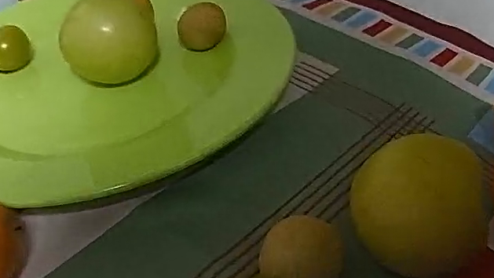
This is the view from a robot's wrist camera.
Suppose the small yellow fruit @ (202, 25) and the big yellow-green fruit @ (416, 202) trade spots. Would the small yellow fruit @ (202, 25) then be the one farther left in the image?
No.
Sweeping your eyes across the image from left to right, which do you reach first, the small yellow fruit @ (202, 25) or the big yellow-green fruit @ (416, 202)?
The small yellow fruit.
